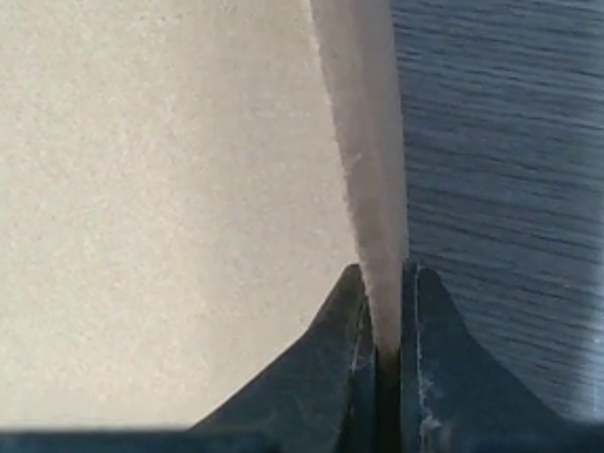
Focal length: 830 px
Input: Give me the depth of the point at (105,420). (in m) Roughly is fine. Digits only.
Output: 0.20
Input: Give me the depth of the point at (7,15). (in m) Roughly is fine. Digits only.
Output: 0.16
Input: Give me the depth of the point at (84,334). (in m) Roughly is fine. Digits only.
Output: 0.19
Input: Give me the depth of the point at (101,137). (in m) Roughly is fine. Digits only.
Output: 0.17
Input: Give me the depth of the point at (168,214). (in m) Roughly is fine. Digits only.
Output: 0.17
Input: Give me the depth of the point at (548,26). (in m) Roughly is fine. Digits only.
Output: 0.20
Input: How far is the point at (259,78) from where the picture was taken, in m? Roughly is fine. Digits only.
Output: 0.15
